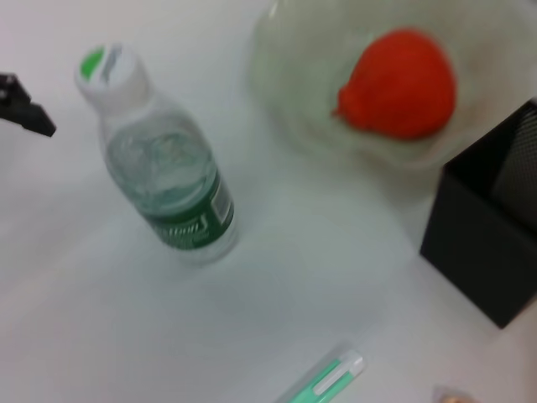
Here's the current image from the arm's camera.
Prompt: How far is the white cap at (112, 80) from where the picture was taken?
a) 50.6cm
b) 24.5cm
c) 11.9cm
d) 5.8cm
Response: b) 24.5cm

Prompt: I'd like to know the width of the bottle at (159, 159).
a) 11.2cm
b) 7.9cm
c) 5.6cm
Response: c) 5.6cm

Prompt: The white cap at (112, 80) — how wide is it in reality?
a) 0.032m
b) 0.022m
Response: a) 0.032m

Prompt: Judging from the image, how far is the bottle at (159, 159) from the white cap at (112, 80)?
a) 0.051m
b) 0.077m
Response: a) 0.051m

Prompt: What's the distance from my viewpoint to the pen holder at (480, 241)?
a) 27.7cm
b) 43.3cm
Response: a) 27.7cm

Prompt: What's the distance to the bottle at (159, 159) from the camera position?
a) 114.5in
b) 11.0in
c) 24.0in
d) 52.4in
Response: b) 11.0in

